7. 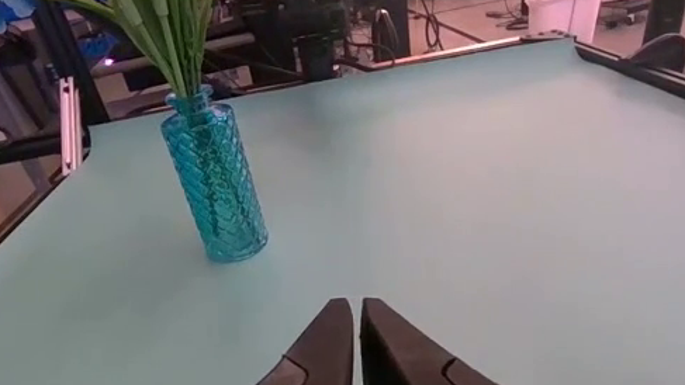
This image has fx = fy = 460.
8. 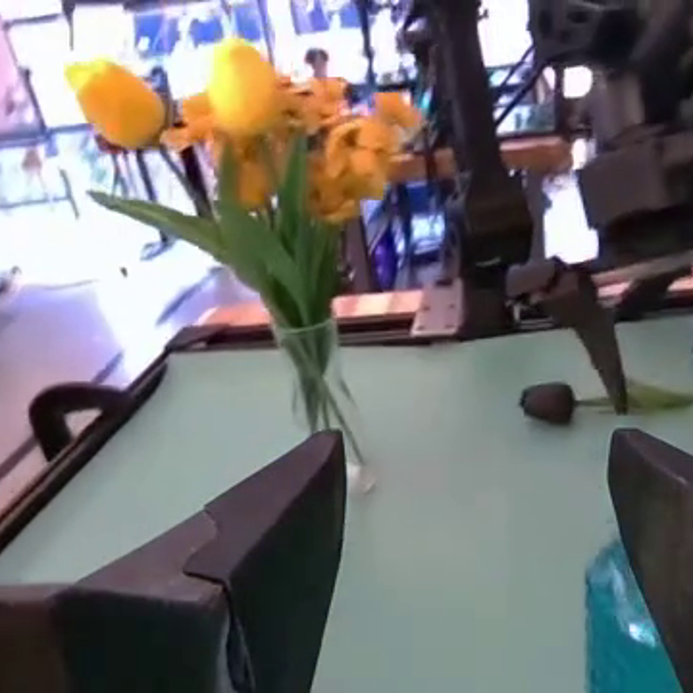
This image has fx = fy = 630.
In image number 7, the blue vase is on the left.
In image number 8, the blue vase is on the right.
